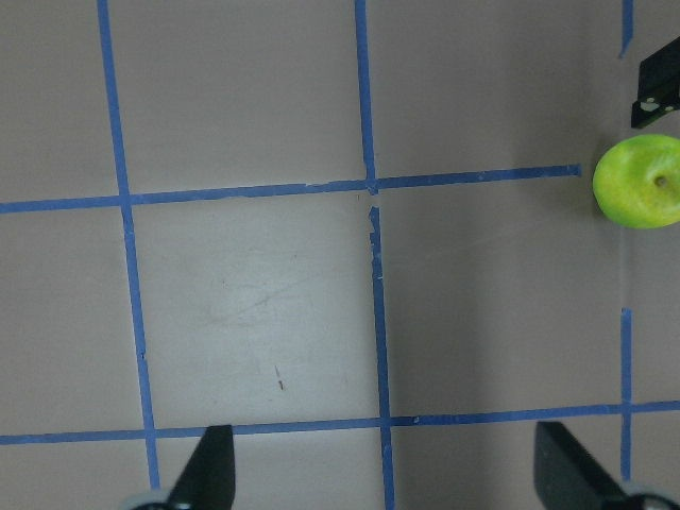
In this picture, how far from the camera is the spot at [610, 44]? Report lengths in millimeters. Around 447 millimeters.
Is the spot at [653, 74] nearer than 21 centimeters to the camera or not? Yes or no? No.
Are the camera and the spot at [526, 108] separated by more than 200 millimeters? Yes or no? Yes.
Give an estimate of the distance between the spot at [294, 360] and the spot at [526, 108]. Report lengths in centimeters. Around 32.6 centimeters.
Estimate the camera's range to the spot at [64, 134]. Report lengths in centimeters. Around 46.8 centimeters.
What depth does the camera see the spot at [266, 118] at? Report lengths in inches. Around 18.2 inches.
